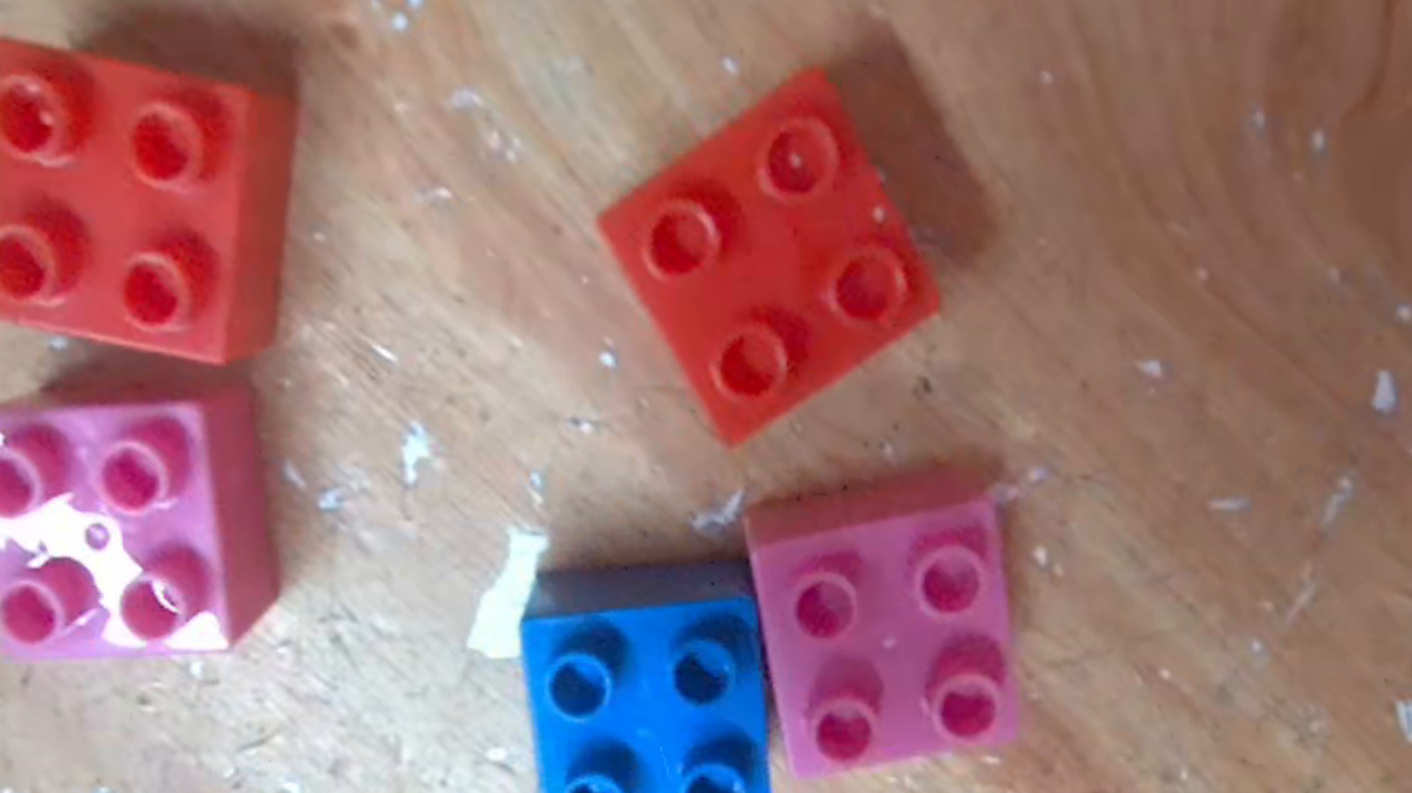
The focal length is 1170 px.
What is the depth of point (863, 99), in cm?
15.4
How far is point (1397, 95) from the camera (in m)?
0.152
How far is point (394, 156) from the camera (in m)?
0.157
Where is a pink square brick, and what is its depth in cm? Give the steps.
Pixel: (877, 570)
Edge pixels: (765, 644), (1009, 603)
Size in pixels = √((1009 − 765)² + (644 − 603)²) = 247 px
True size ≈ 3.2 cm
Depth = focal length × true size / size in pixels = 1170 × 3.2 / 247 = 15.2 cm
